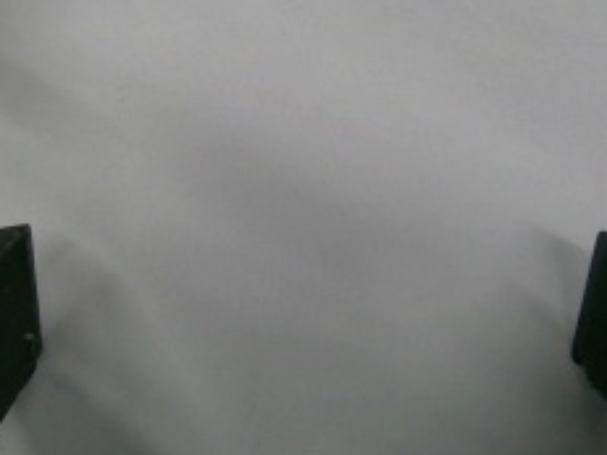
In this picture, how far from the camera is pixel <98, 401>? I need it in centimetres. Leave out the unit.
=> 9.7
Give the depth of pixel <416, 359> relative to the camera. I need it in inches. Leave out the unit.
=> 4.1
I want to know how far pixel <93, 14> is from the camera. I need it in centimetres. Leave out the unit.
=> 13.0
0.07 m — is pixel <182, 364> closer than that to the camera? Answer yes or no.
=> no
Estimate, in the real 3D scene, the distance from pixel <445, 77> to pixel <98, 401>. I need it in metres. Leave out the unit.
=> 0.096
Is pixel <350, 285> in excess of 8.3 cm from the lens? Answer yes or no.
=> yes
